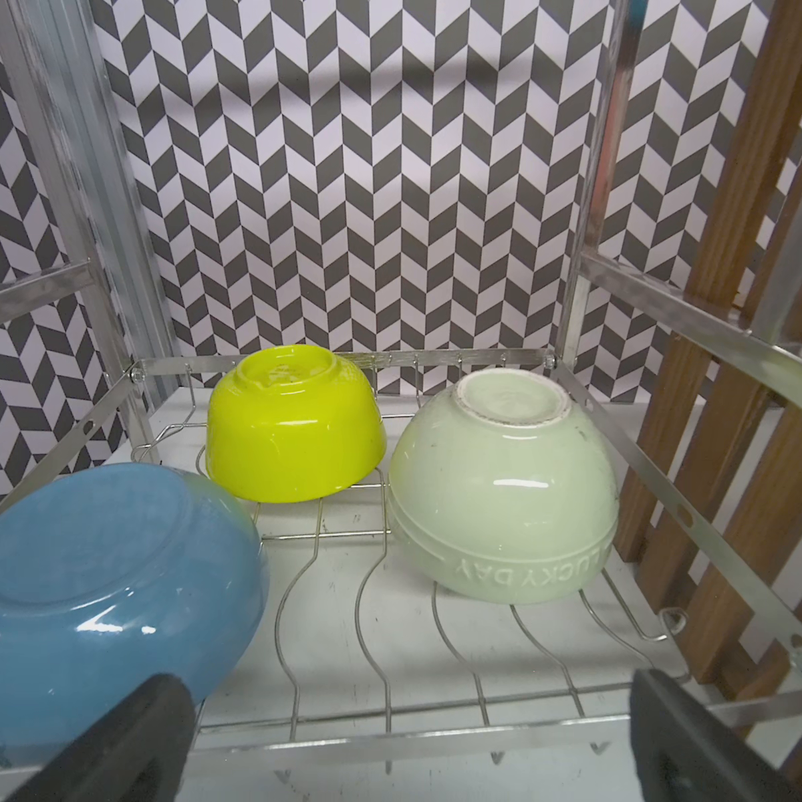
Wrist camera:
[request] How about the pale green bowl at x=501, y=477, does it exceed 0.04 metres across?
[reply] yep
